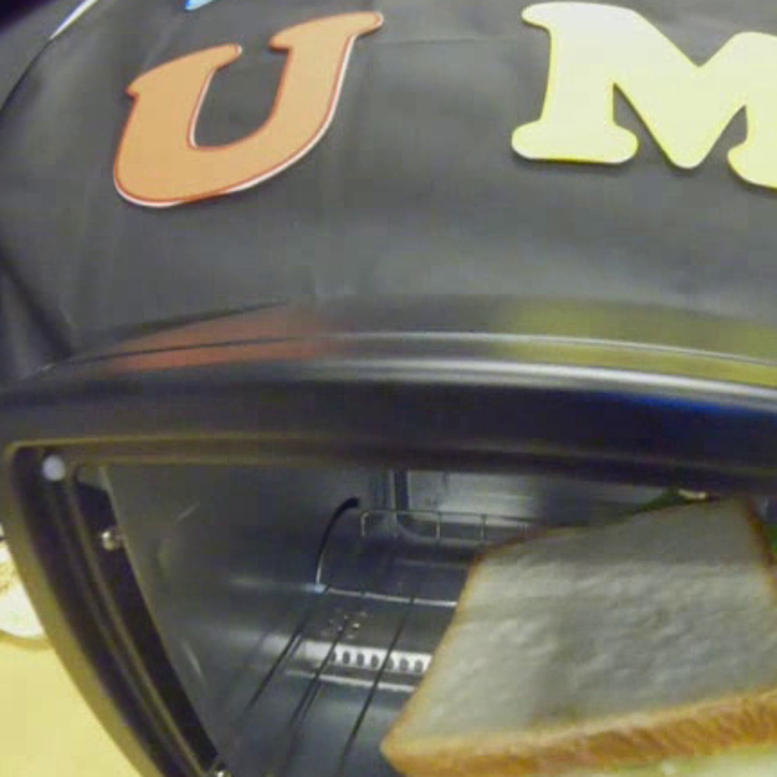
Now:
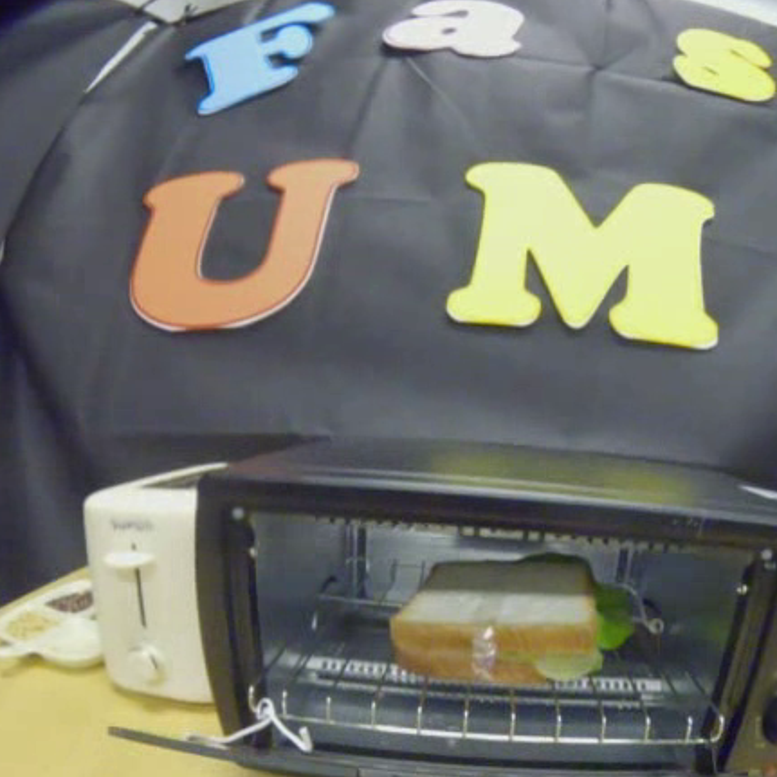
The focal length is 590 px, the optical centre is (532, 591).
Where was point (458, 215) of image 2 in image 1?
[518, 51]
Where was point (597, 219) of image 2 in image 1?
[698, 59]
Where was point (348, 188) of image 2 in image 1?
[372, 35]
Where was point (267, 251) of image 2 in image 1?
[274, 108]
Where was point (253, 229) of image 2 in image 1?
[255, 91]
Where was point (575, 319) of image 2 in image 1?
[684, 159]
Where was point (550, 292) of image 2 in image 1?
[648, 128]
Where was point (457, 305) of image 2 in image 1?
[525, 140]
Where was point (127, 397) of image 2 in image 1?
[117, 285]
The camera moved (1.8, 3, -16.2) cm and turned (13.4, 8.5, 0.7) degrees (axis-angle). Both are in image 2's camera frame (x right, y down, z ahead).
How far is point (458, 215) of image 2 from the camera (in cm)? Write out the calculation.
Match in image 1: (518, 51)
Lens distortion: too large to triangulate
Depth ≈ 61.7 cm
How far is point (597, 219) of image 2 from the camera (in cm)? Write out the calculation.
Match in image 1: (698, 59)
Lens distortion: too large to triangulate
Depth ≈ 65.0 cm
